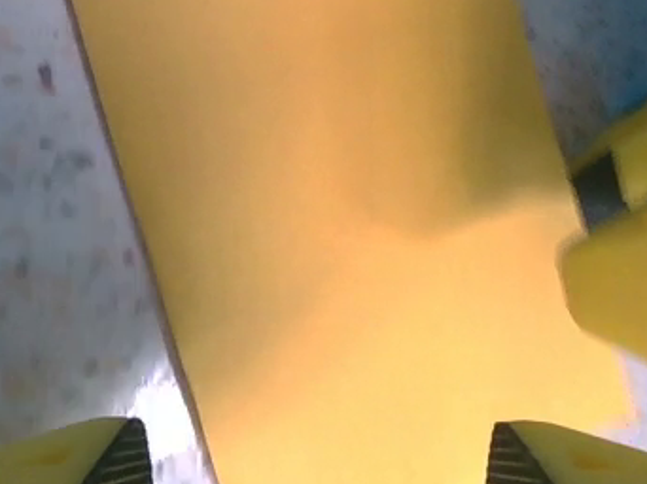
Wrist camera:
Gripper aimed at the sheet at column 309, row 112, within 0.7 inches?
A) Yes
B) No
Answer:
B
How far must the jaws travel forward to reach the level of the sheet?
A) 4.1 inches
B) 1.9 inches
C) 0.9 inches
Answer:
B
